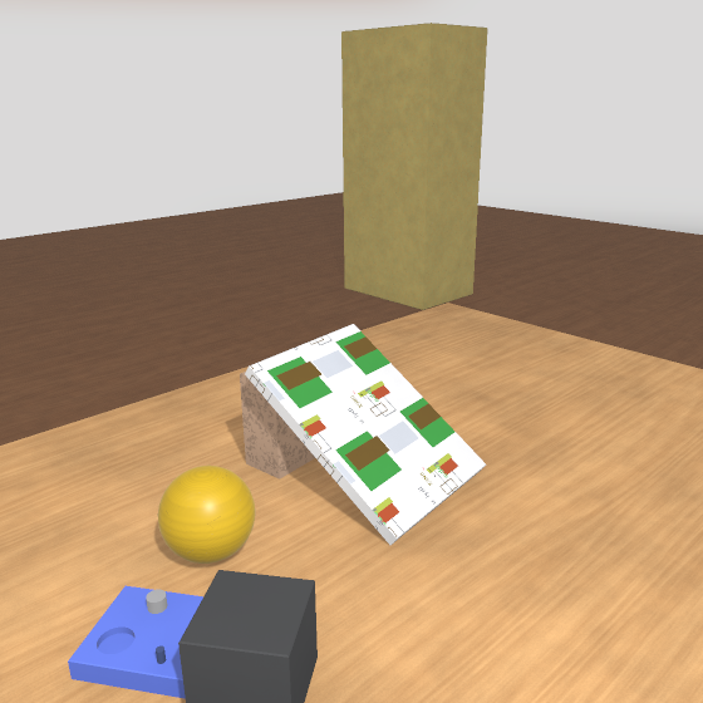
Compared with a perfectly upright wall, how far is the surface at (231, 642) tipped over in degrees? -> 88
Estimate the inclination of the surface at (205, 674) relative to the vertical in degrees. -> 0
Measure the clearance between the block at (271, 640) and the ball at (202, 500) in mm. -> 50
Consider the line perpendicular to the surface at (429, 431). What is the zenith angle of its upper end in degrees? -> 34
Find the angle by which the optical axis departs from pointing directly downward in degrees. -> 69
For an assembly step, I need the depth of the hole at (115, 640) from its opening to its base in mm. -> 4
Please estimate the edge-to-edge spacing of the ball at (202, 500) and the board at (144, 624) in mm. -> 24
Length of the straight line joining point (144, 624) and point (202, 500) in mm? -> 69
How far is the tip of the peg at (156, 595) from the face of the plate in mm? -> 7
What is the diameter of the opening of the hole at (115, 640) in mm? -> 18
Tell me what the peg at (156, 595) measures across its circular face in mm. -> 10
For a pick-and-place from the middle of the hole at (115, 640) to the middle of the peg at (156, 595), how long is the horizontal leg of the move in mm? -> 27
